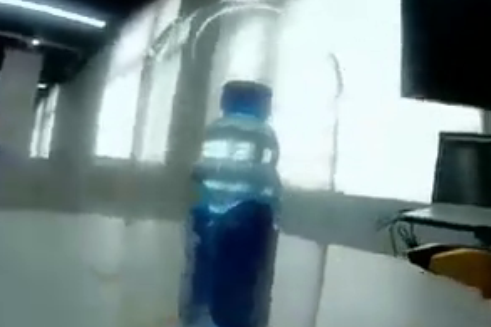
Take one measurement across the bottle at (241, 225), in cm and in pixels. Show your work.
Physical size ~ 6.5 cm
Opposite edges: (188, 221), (279, 229)
Size in the image = sqrt((279 - 188)**2 + (229 - 221)**2) = 91 px
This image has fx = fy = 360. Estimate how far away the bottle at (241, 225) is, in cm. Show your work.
Distance = focal length * physical size / size in the image = 360 * 6.5 / 91 = 25.7 cm
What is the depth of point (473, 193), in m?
0.935
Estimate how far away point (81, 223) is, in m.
0.844
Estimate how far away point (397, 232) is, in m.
1.027
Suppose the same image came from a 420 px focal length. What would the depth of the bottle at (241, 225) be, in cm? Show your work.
Distance = focal length * physical size / size in the image = 420 * 6.5 / 91 = 30.0 cm
